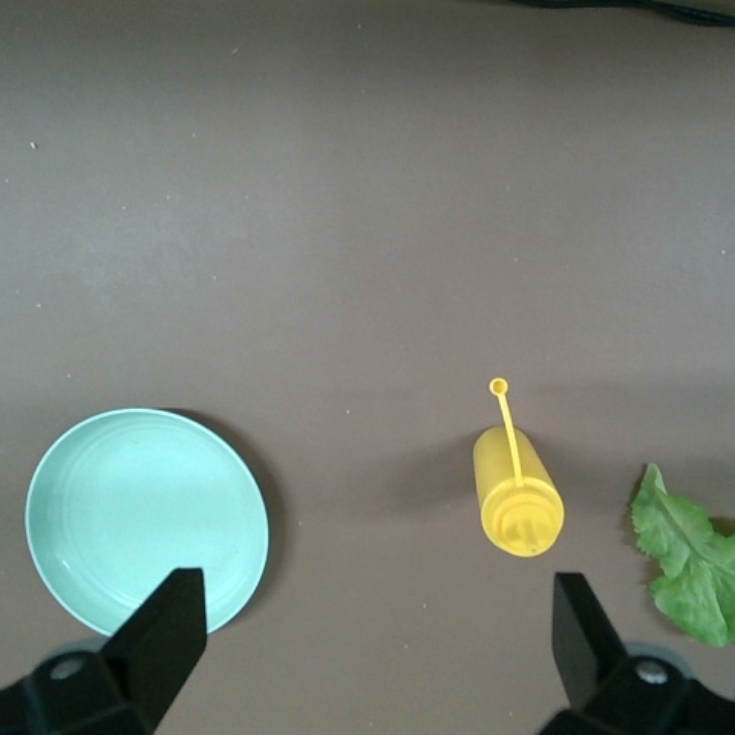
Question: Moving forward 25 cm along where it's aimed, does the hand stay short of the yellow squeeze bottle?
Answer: No

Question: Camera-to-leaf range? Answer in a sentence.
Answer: The camera sees the leaf at a depth of 47.3 cm.

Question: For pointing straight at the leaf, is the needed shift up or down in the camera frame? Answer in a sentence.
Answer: Seen from the hand camera, aiming at the leaf calls for a shift down.

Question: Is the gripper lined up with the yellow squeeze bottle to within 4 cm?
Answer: No

